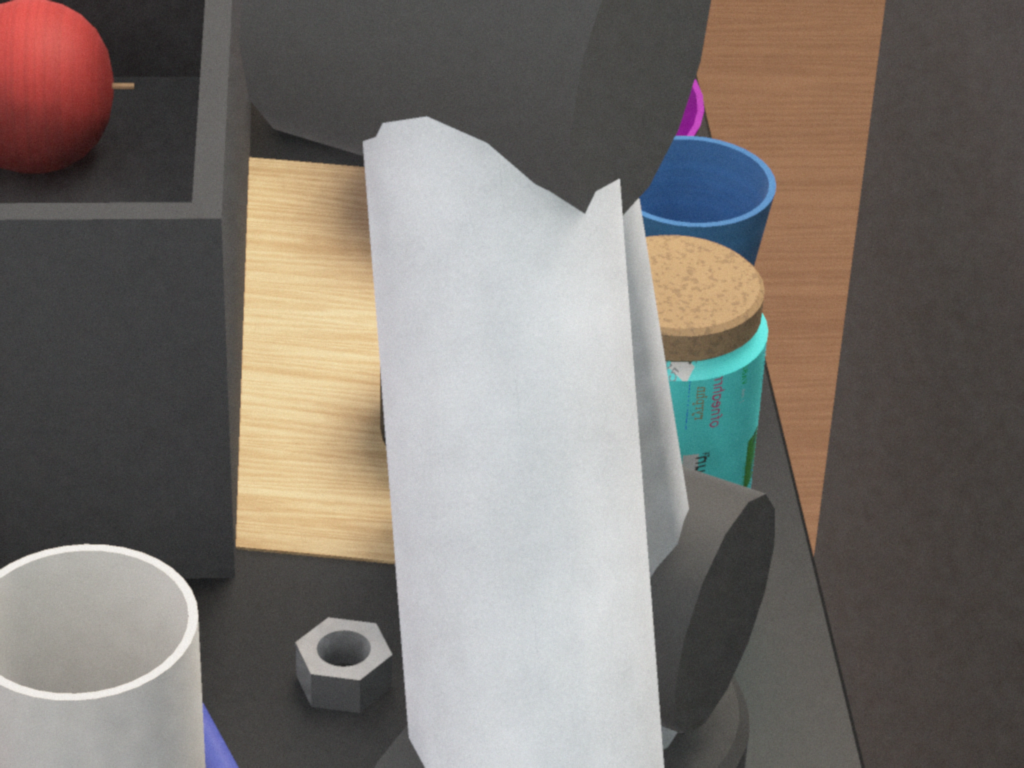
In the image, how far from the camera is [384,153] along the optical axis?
2.223ft

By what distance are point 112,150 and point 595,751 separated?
71.5 cm

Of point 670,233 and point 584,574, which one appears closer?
point 584,574

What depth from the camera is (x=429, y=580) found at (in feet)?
2.222

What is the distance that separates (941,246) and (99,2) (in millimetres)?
532

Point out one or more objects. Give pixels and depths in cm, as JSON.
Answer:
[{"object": "nut", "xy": [342, 649], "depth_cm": 103.0}]

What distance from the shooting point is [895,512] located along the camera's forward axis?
1.731 m

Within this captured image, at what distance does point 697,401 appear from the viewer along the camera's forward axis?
0.986 m

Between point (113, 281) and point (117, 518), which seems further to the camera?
point (117, 518)

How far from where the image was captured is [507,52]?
0.649 metres

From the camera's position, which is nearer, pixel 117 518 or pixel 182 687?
pixel 182 687

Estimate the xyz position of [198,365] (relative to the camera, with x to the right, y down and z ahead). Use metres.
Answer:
(-0.117, -0.007, 1.009)

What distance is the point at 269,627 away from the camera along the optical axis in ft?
3.442

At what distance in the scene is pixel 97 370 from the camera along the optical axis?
1.008 m

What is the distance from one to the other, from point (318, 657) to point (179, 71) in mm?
461

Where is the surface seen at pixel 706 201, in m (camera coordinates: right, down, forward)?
(0.088, -0.082, 1.218)

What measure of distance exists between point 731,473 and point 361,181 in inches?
13.98

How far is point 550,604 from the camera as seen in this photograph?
2.192 ft
